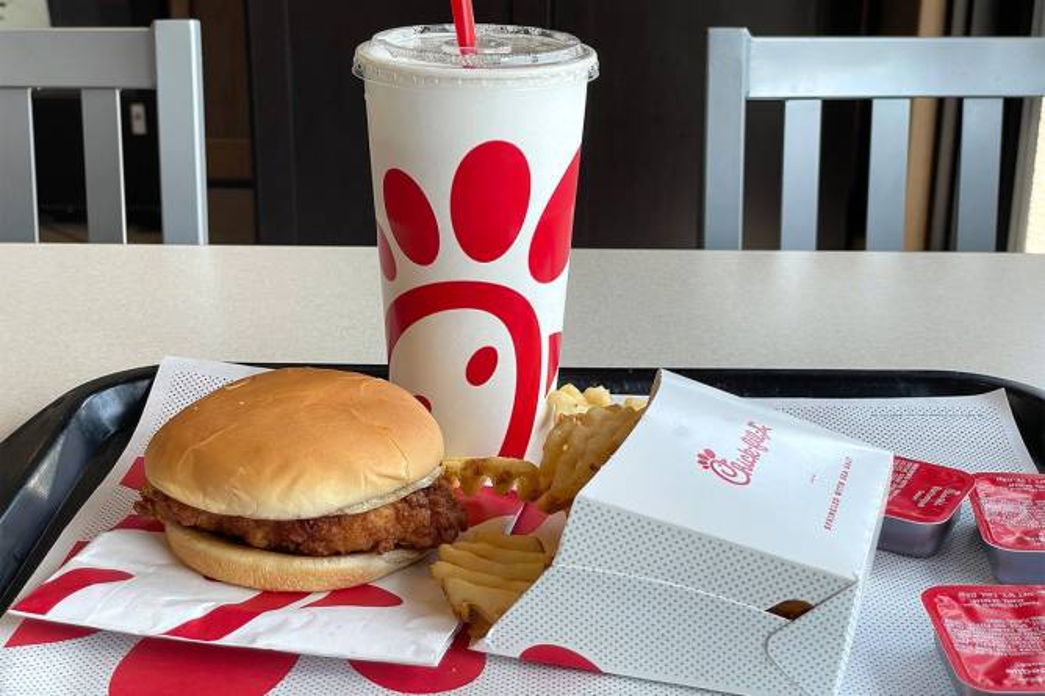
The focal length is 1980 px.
Input: Check whether the width of the white fry carton seen at (x=712, y=552) is under 6.6 centimetres.
Output: no
Input: Need to know how long the fried chicken fillet seen at (x=329, y=532) is before moving on.
Output: ~11.7 centimetres
Input: Can you estimate how long the top bun seen at (x=296, y=446) is?
Output: ~10.5 centimetres
Input: Find the real distance, not the image one, between the white paper cup seen at (x=476, y=219) and the top bun seen at (x=296, y=446).
Output: ~13.3 centimetres
Input: What is the longest measurement of the bottom bun seen at (x=277, y=563)?
Output: ~8.7 centimetres
